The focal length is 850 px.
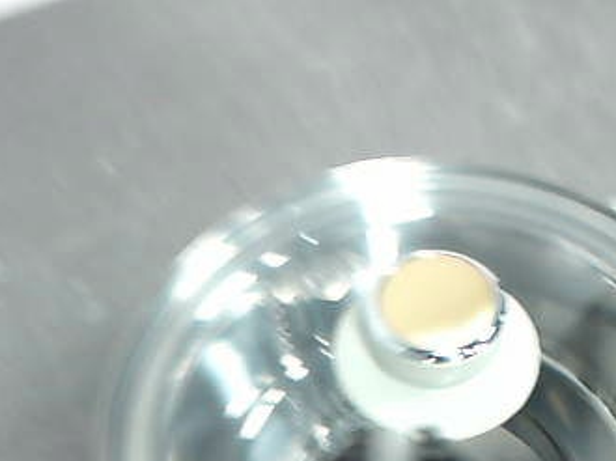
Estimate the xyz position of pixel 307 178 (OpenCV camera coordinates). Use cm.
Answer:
(0.0, -3.6, 58.5)

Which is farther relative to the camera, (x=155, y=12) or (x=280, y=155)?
(x=155, y=12)

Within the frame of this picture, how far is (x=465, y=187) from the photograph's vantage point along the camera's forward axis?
0.372 m

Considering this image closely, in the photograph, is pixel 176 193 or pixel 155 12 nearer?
pixel 176 193

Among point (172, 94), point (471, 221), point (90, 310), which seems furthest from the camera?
point (172, 94)

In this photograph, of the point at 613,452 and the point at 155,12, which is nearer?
the point at 613,452

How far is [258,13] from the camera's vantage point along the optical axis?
0.713 meters

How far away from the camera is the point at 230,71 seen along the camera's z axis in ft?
2.195

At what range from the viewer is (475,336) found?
25.0 centimetres

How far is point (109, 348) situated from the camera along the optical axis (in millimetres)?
508

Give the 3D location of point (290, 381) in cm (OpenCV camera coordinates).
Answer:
(-0.8, 6.4, 35.9)

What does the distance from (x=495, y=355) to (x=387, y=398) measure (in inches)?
1.49

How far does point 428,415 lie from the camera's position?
0.859 ft

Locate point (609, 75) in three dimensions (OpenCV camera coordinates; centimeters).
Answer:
(22.5, -11.6, 62.4)

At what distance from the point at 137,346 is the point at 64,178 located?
30.5 centimetres

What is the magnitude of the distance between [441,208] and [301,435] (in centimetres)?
11.6

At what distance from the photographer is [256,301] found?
36.2cm

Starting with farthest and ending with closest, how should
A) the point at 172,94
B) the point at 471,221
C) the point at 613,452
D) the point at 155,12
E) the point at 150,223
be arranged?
1. the point at 155,12
2. the point at 172,94
3. the point at 150,223
4. the point at 471,221
5. the point at 613,452

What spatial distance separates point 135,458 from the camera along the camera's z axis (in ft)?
1.017

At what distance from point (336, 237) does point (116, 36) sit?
41.0 centimetres

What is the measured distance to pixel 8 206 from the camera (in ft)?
1.960

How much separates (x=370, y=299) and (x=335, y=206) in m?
0.108

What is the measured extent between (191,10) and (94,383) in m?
0.356
